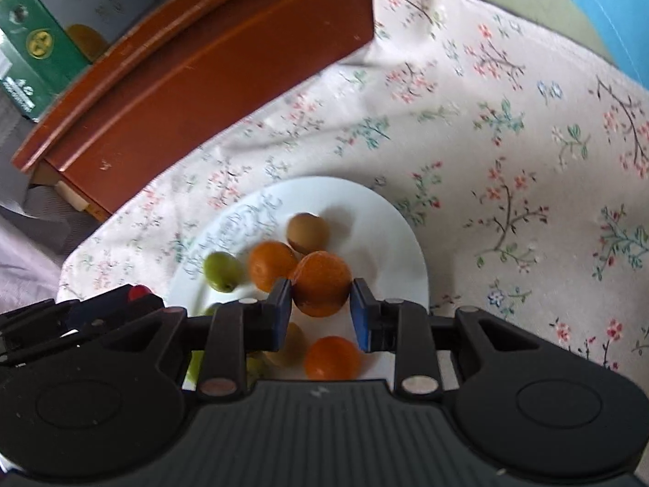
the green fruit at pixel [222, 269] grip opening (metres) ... 0.031
